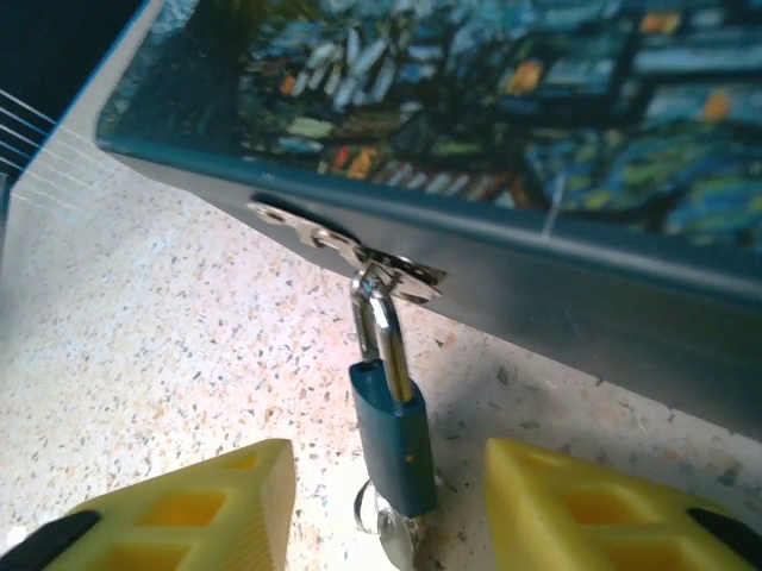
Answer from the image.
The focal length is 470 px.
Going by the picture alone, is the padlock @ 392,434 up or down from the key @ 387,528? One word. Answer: up
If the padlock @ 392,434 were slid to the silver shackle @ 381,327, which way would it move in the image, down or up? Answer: up
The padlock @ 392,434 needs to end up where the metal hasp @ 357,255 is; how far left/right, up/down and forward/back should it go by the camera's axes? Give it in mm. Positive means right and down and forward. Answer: [-6, -34, -1]
